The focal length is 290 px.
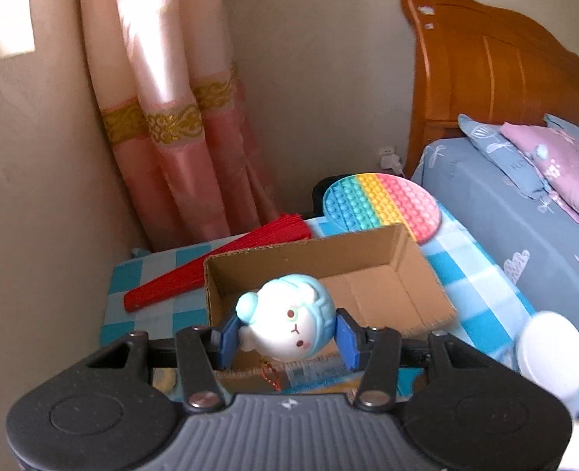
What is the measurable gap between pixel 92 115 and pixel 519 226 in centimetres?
98.8

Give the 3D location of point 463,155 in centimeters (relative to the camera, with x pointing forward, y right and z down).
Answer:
(86.1, 61.2, -28.7)

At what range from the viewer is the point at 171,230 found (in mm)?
557

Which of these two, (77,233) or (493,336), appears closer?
(493,336)

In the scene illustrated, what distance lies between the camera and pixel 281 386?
0.228 metres

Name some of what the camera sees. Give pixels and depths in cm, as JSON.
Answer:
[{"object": "round plush toy", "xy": [289, 319], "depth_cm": 12.2}, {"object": "open cardboard box", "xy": [371, 256], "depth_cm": 34.7}]

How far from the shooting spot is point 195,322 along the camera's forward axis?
32.7 centimetres

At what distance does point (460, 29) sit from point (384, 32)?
12.73 inches

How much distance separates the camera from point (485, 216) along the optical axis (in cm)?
72.9

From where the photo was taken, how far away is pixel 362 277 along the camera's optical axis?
35.0cm

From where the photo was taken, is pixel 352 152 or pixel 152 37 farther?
pixel 352 152

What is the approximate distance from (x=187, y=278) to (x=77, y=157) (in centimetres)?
24.6

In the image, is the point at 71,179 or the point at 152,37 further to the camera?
the point at 71,179

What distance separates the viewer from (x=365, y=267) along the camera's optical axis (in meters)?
0.358

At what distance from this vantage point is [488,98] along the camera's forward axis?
2.946ft

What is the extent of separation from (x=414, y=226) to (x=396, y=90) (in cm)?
85.5

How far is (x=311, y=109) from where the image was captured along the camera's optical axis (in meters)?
1.007

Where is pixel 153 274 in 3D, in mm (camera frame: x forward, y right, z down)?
(388, -198, 55)
